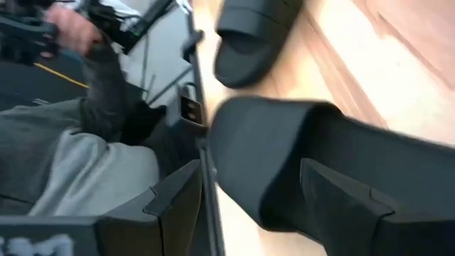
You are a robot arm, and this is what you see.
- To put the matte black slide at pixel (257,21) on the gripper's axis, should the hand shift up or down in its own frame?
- Up.
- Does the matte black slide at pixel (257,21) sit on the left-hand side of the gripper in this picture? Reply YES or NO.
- NO
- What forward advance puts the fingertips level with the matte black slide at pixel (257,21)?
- Approximately 18.5 cm.
